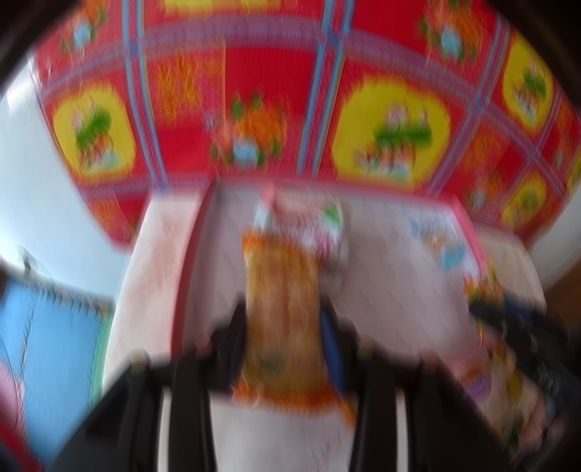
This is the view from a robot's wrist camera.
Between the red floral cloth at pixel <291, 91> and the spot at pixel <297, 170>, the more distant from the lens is the spot at pixel <297, 170>.
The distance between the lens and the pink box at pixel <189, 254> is 14 cm.
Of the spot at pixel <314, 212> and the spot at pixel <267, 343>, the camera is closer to the spot at pixel <267, 343>.
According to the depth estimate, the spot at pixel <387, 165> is 18 cm from the camera.
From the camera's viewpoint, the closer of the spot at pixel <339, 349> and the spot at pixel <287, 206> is the spot at pixel <339, 349>.
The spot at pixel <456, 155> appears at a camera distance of 16 cm.
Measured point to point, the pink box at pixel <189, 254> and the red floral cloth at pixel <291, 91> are 14 cm apart.
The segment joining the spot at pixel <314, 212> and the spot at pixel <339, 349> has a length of 10 cm.
